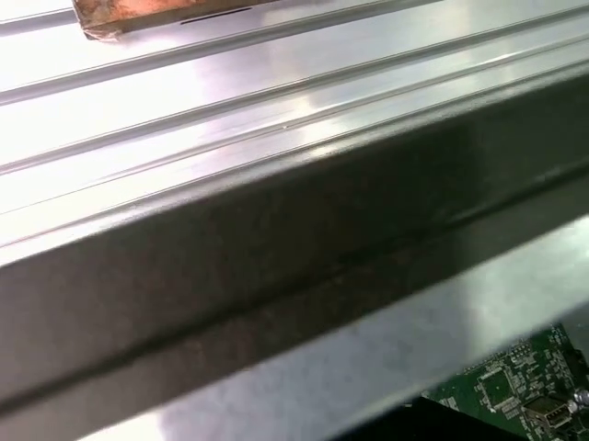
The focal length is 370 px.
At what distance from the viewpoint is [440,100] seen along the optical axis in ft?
0.77

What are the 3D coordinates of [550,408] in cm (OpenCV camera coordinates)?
(12.5, 8.9, 17.5)

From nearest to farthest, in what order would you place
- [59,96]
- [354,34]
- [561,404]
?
[561,404] → [59,96] → [354,34]

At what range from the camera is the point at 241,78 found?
0.21 metres

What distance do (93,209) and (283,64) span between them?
0.14 m

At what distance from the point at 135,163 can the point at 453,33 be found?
220 mm

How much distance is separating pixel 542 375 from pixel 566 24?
0.802ft

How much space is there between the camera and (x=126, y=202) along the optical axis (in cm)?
19.2

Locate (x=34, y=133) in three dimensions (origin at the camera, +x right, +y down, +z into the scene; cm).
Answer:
(-13.5, -4.8, 18.8)

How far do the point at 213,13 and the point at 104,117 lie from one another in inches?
3.61

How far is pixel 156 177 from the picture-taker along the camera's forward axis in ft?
0.65

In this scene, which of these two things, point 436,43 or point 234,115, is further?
point 436,43

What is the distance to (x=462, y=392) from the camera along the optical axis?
18.0 centimetres

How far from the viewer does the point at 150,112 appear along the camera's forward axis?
0.660ft

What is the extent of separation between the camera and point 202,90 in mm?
209

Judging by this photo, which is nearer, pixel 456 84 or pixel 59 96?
pixel 59 96

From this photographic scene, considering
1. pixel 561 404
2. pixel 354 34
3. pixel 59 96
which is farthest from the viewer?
pixel 354 34

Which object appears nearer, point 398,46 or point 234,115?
point 234,115

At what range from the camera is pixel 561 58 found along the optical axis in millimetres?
254

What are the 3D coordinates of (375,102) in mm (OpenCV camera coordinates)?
(51, -77, 227)

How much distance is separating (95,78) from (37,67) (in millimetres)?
30

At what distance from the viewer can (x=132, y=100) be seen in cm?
20.1

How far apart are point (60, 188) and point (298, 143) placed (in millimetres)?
130
